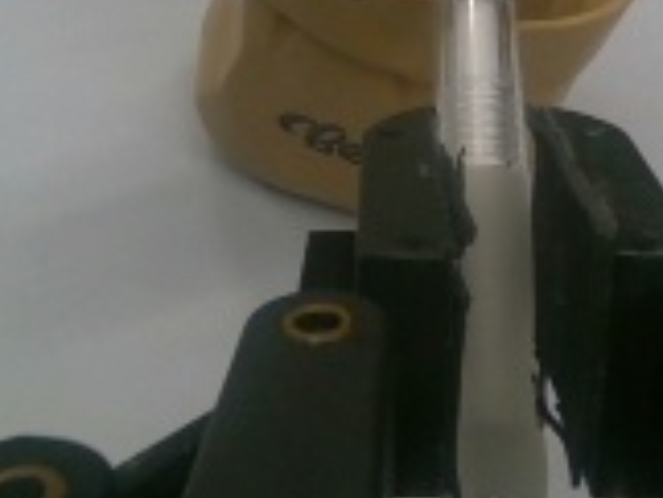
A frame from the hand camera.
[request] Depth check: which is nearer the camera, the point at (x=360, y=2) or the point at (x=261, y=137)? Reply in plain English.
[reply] It's the point at (x=360, y=2).
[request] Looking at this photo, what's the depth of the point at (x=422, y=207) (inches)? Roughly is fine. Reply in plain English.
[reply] Looks like 3 inches.
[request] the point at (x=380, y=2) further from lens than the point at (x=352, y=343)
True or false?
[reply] True.
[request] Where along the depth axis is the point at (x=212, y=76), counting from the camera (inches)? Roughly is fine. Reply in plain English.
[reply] Roughly 8 inches.
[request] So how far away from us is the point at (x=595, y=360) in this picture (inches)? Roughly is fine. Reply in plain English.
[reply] That's 3 inches.
